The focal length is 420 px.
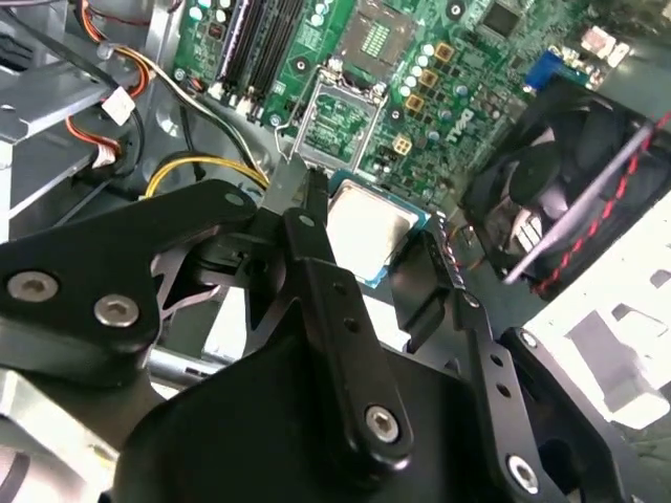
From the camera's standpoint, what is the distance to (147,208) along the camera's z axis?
0.297ft

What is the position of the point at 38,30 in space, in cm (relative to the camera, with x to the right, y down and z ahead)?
(-15.7, -11.5, 21.8)

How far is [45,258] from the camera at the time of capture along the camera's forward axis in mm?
68

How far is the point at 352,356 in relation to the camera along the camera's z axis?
0.07m

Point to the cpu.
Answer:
[368, 228]

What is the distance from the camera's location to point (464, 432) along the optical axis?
3.13 inches

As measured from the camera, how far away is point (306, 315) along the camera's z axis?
84mm

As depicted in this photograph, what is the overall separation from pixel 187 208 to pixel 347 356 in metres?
0.05

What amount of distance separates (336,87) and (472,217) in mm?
128

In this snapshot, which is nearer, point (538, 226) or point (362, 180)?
point (362, 180)

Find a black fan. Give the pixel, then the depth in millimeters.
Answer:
(566, 189), 202 millimeters

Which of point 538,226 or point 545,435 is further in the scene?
point 538,226

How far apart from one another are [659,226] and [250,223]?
16.6 cm

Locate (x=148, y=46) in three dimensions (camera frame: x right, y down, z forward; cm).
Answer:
(-12.8, -13.9, 28.4)

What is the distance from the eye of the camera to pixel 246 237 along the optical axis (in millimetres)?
111

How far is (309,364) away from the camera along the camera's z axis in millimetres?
77

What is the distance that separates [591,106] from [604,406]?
21.9 centimetres

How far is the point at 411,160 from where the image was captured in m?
0.32
